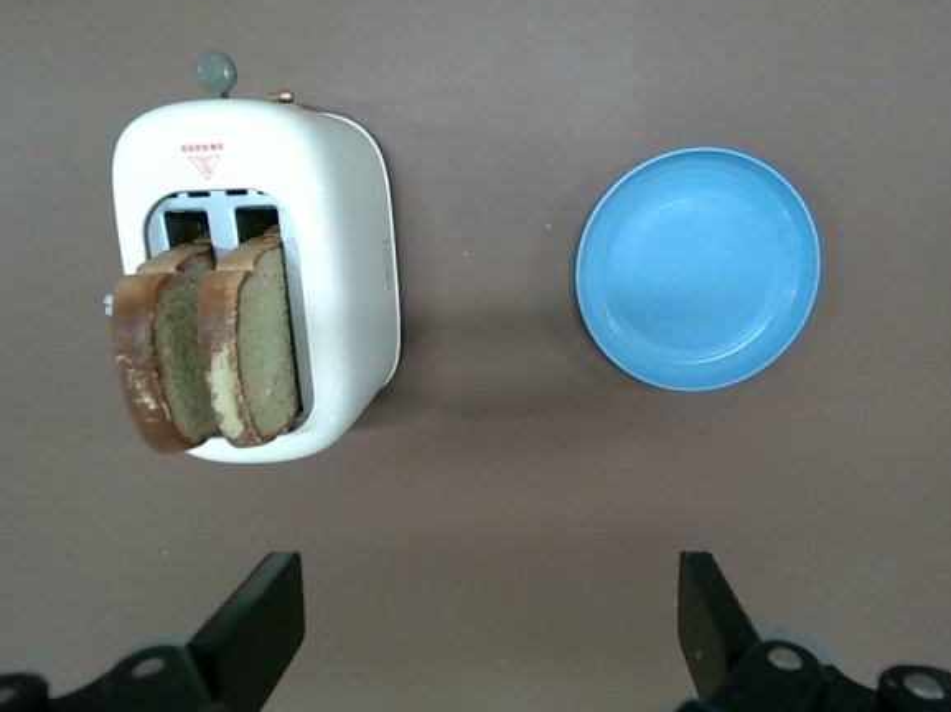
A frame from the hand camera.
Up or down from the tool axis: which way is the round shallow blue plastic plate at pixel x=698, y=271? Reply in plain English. To aim directly at the round shallow blue plastic plate at pixel x=698, y=271, the end effector must shift, in its own frame, up.
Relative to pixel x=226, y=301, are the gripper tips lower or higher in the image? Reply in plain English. In the image, the gripper tips appear lower than pixel x=226, y=301.
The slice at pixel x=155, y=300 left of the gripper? yes
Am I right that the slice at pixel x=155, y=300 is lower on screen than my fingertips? No.
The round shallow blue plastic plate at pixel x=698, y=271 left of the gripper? no
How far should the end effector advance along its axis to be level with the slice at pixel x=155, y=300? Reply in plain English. In the gripper's forward direction, the gap from the tips to the slice at pixel x=155, y=300 measures 15.6 centimetres.
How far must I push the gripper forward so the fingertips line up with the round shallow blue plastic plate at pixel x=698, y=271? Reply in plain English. Moving straight along its axis, the tool tip reaches the level of the round shallow blue plastic plate at pixel x=698, y=271 after 37.6 centimetres.
